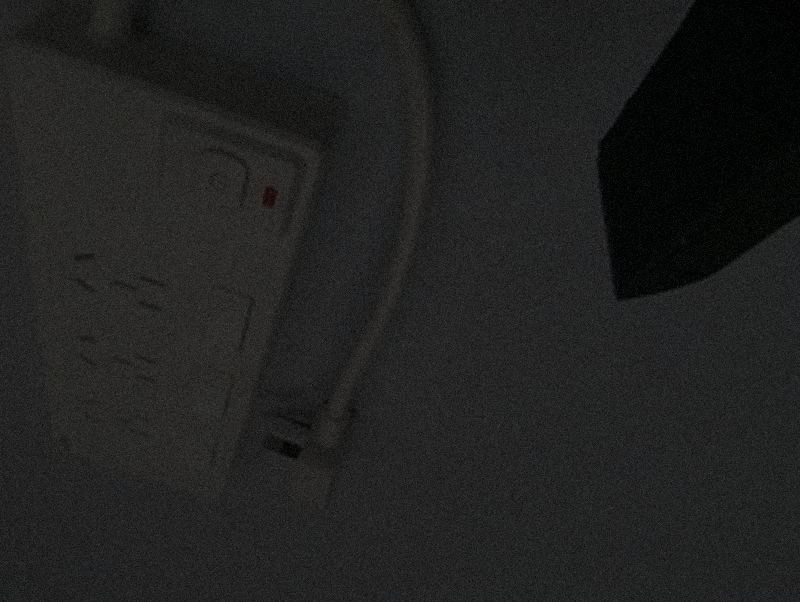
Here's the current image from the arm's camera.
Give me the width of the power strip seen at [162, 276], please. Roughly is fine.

around 0.09 m

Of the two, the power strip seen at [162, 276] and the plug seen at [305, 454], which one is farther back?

the plug

